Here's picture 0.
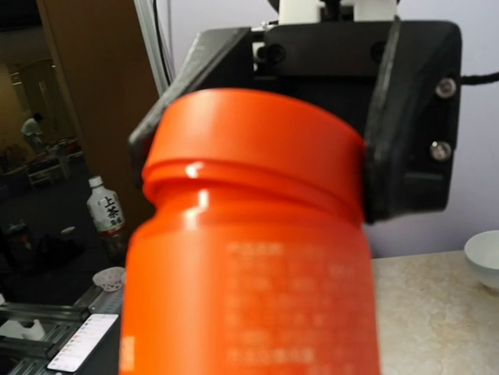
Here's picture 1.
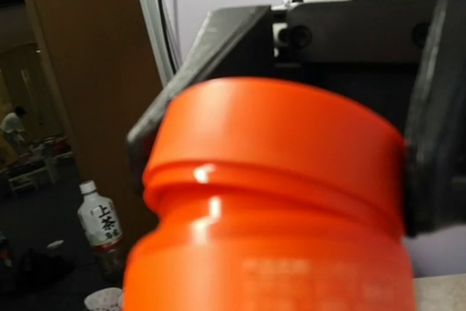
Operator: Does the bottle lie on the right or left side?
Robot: left
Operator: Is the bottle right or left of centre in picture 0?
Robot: left
